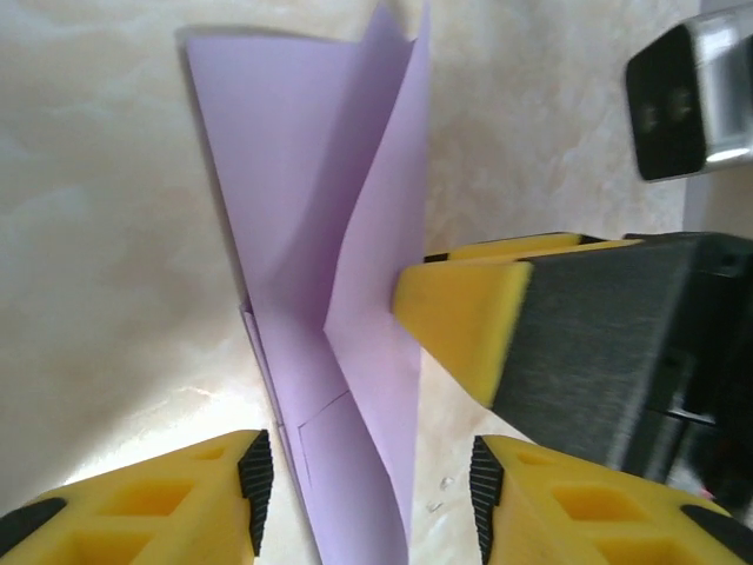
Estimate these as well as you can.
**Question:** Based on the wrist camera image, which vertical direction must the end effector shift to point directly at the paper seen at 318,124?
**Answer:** Up from the camera's view.

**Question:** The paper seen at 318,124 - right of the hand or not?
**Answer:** Nope.

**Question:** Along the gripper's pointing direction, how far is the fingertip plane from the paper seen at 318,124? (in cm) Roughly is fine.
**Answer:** 7cm.

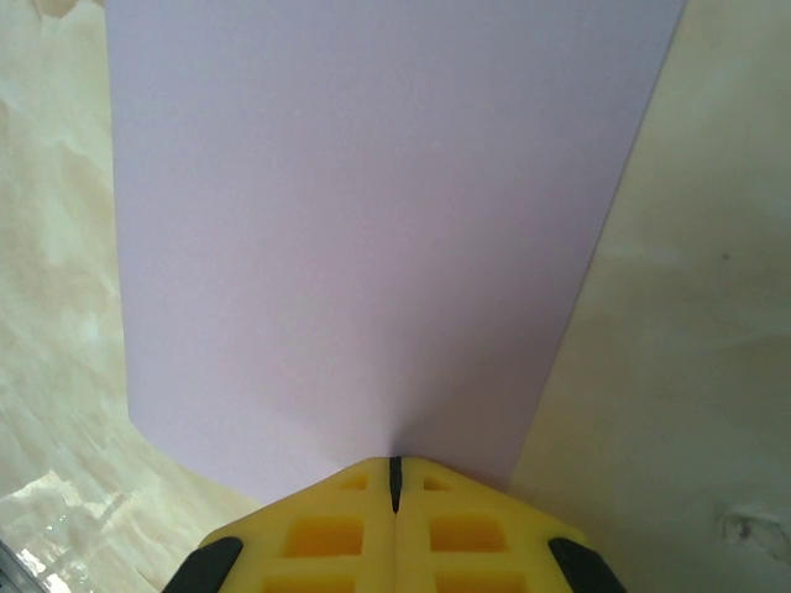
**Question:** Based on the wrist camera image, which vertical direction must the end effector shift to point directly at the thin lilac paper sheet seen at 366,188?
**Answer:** Up from the camera's view.

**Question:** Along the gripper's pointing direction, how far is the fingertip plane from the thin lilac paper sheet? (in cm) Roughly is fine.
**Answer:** 1cm.

